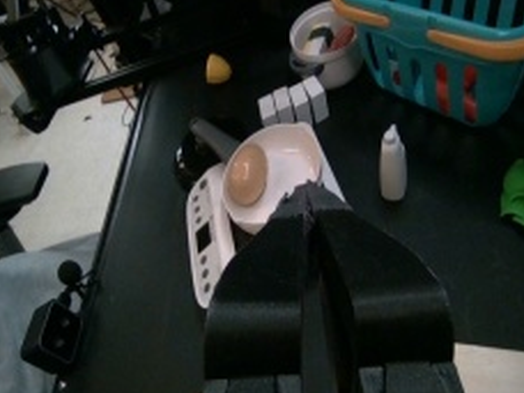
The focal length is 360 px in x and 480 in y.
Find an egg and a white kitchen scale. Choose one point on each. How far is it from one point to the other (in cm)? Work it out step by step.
Egg: pixel (249, 168), depth ~ 38.7 cm
White kitchen scale: pixel (221, 242), depth ~ 38.9 cm
Offset in the image plane ~ 6.7 cm
Depth offset = 38.9 - 38.7 = 0.2 cm
Distance = sqrt(offset in the image plane**2 + depth offset**2) = sqrt(6.7**2 + 0.2**2) = 6.7 cm
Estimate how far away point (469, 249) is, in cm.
35.2
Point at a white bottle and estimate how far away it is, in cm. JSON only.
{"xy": [394, 164], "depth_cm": 37.9}
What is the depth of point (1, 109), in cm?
217.1
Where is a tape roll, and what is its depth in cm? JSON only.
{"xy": [325, 33], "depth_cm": 53.9}
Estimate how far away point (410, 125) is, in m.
0.464
